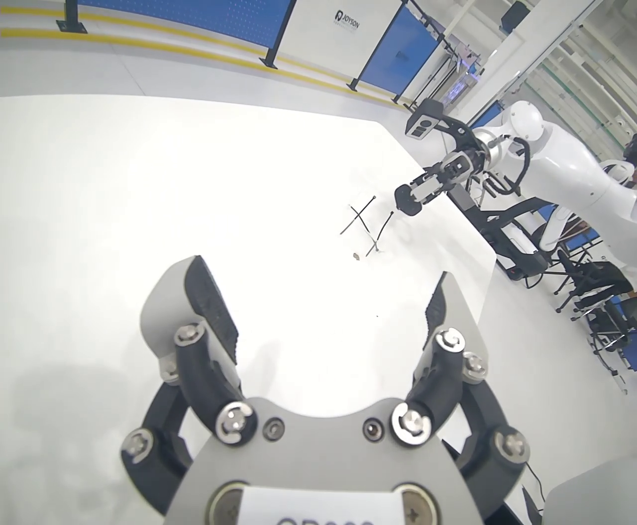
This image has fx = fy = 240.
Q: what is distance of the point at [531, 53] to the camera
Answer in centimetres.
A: about 305.8 centimetres
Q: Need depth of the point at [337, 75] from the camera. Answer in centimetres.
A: about 289.9 centimetres
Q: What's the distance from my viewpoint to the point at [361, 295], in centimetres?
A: about 33.3 centimetres
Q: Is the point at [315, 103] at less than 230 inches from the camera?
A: yes
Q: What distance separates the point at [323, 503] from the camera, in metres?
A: about 0.046 metres
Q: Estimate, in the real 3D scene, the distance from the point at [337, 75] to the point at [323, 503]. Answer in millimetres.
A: about 3730 millimetres
